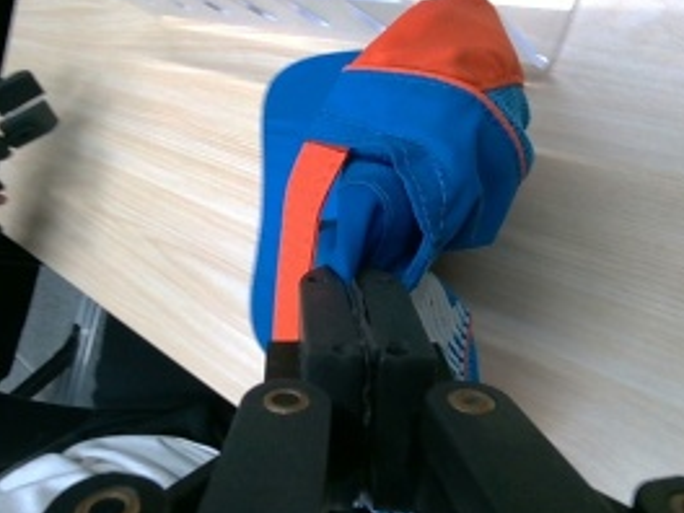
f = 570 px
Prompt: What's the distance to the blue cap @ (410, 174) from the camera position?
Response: 13.5 centimetres.

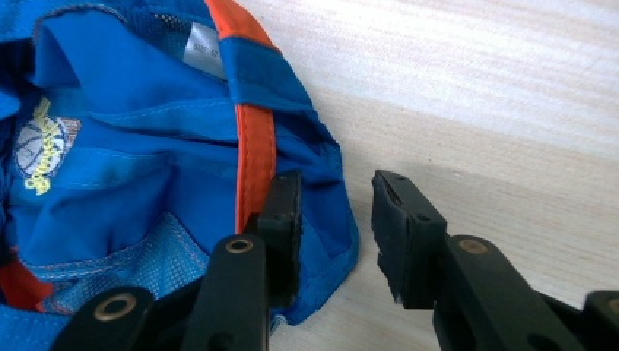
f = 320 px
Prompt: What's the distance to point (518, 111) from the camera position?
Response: 11.2 centimetres.

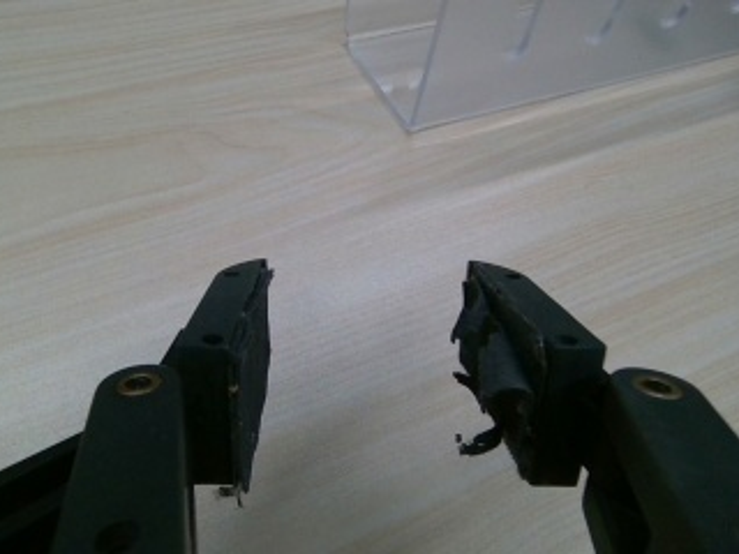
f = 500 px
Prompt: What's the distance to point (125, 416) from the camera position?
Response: 6.1 centimetres.

